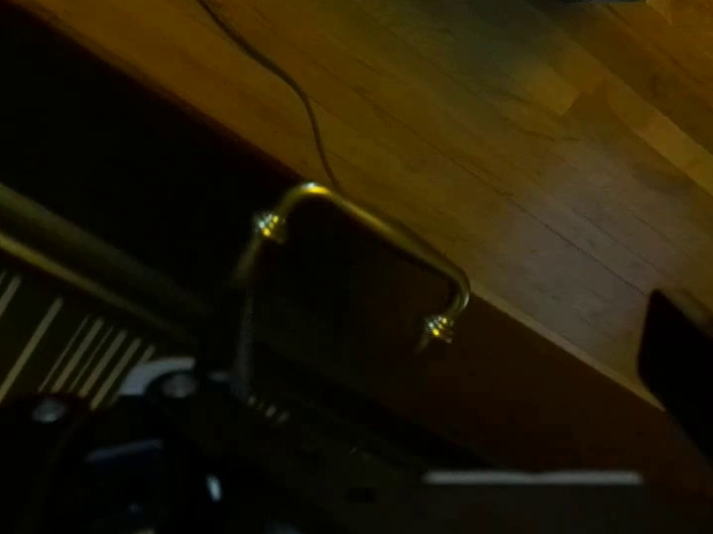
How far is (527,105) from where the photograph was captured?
146.5 centimetres

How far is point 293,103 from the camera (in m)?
1.380

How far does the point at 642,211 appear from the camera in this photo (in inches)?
63.41

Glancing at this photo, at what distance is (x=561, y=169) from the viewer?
5.033 ft

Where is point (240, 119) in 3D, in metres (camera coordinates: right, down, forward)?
(-0.223, -0.284, 1.375)

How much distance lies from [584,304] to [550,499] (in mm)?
1662

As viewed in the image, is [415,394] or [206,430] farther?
[415,394]

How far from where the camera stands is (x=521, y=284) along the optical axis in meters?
1.625

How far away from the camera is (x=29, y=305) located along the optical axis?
38.0cm

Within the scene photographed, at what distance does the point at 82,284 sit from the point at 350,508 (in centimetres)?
14.9

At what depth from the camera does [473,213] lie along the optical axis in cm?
152.9

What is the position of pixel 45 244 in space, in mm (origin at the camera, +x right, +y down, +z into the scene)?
(-90, -7, 205)

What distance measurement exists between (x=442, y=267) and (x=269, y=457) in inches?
9.67

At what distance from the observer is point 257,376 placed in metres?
0.236

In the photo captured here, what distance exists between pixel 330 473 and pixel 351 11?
1.346m

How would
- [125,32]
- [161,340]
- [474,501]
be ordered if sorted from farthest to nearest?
[125,32], [161,340], [474,501]

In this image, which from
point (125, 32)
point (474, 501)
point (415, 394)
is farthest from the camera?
point (125, 32)

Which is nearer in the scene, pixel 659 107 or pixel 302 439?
pixel 302 439

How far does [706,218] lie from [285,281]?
1.586 m

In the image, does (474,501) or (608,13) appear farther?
(608,13)

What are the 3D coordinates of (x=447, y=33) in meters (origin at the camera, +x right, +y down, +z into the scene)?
(0.172, -0.445, 1.385)

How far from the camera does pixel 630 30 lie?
4.735 feet

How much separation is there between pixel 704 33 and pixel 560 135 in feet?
1.094
